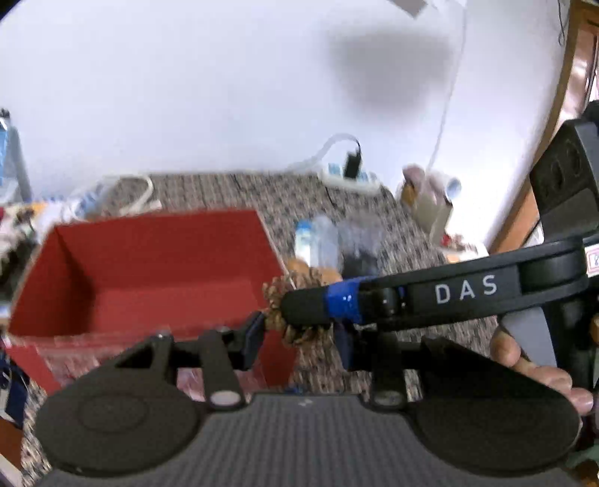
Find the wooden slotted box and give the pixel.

wooden slotted box not visible

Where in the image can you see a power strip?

(349, 183)

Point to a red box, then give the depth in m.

(150, 270), 0.36 m

